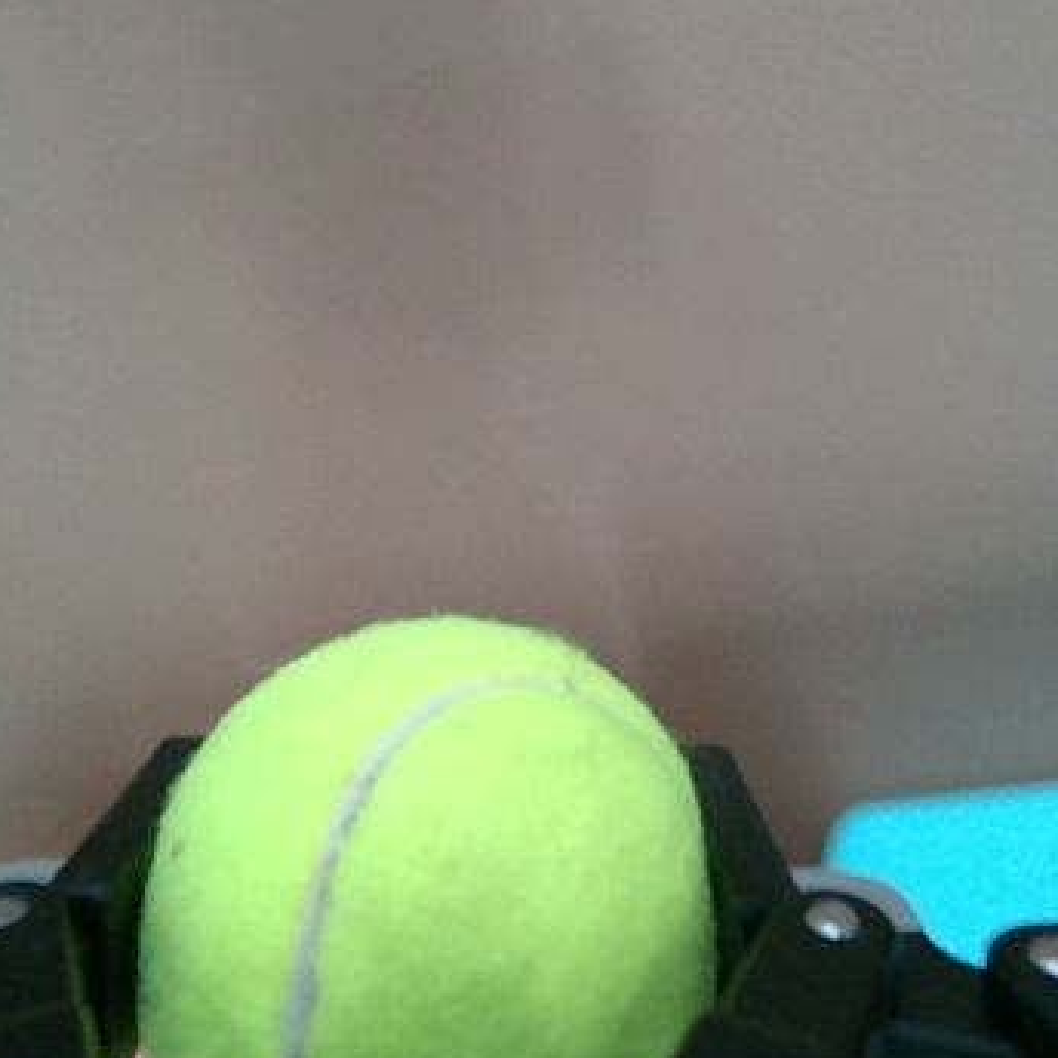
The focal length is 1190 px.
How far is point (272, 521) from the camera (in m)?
0.318
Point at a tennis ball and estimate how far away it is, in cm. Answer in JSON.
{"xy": [435, 884], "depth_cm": 11.3}
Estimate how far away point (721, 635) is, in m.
0.291
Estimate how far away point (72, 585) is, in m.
0.337
